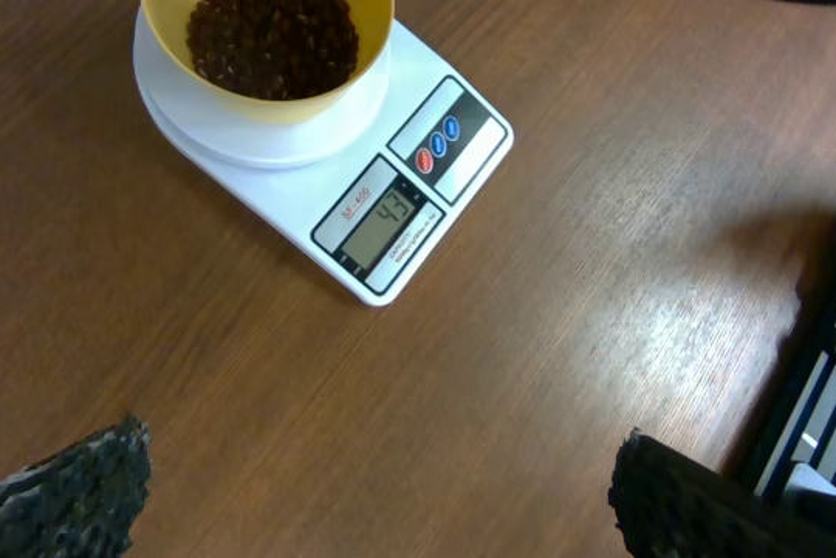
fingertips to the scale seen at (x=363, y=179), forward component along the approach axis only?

22.4 centimeters

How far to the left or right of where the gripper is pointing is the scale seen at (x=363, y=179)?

left 1.5 centimeters

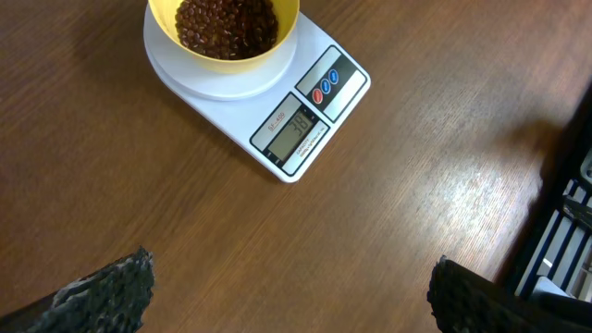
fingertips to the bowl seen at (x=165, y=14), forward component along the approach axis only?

20.4 centimeters

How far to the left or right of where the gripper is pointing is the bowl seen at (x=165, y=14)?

left 10.8 centimeters

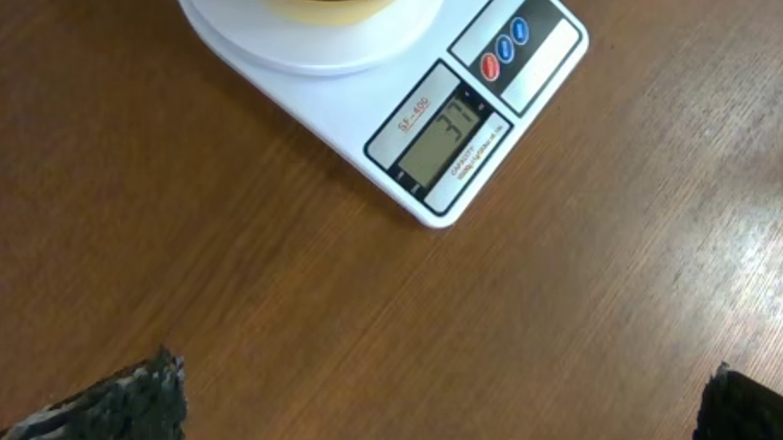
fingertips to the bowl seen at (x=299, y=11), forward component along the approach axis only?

18.5 centimeters

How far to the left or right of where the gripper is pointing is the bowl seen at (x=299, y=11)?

left 6.6 centimeters

